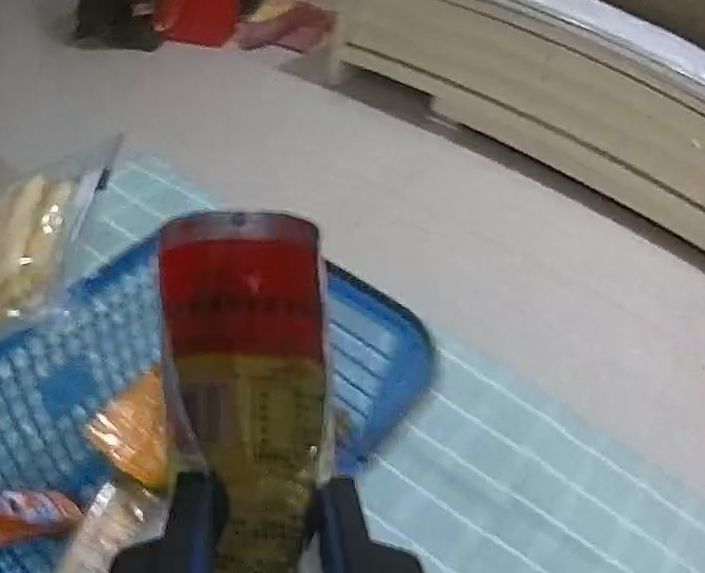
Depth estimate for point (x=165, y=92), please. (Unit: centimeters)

162.8 centimeters

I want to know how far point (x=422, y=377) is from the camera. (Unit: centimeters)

29.3 centimeters

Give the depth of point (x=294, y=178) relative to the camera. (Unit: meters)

1.401 meters

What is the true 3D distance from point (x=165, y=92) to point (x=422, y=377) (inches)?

60.7 inches

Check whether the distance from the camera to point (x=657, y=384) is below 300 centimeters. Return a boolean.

true

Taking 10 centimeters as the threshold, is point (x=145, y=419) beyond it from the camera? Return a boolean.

true

